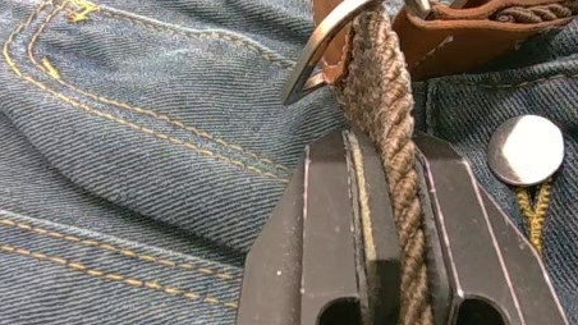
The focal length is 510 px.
Question: To pick up the silver button @ (x=527, y=150), how wide is it across?
a: 1.5 centimetres
b: 2.6 centimetres
Answer: a

